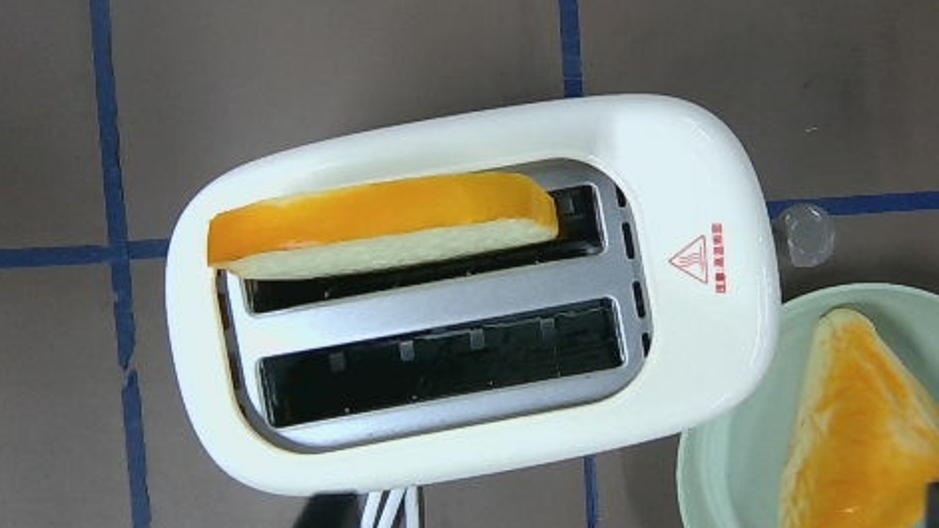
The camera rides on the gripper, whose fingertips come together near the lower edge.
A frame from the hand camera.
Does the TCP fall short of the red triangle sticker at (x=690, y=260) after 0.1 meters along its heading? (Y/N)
Y
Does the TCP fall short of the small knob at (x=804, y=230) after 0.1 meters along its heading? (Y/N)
Y
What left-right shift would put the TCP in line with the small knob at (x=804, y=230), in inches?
3.1 inches to the right
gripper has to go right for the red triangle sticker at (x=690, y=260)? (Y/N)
Y
